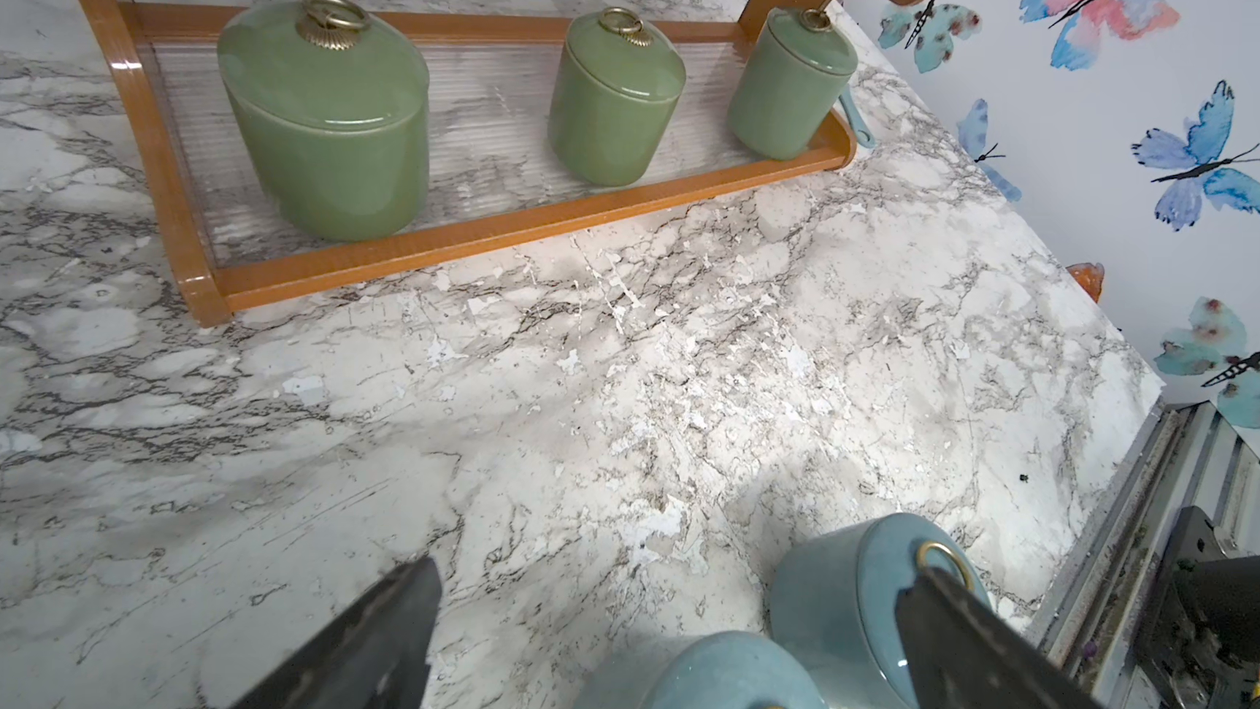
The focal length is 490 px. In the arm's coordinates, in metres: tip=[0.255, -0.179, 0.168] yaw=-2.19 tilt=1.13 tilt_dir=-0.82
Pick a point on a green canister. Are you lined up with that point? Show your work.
Green canister: pixel (324, 73)
Going straight down, the gripper lands at: (529, 637)
Offset right in the image ≈ -0.122 m
Offset up in the image ≈ 0.166 m
Image right, in the arm's axes = (cos(yaw), sin(yaw)) = (cos(-2.19), sin(-2.19)) = (-0.580, -0.814)
Image up, in the arm's axes = (-sin(yaw), cos(yaw)) = (0.814, -0.580)
Move = offset right × image right + offset up × image up = -0.122 × (-0.580, -0.814) + 0.166 × (0.814, -0.580) = (0.206, 0.003) m
Goal = tip + move = (0.255, -0.179) + (0.206, 0.003) = (0.461, -0.176) m
Length of the move = √(0.206² + 0.003²) = 0.206 m
Lined up (within 0.02 m)? 0.206 ≥ 0.02, so no
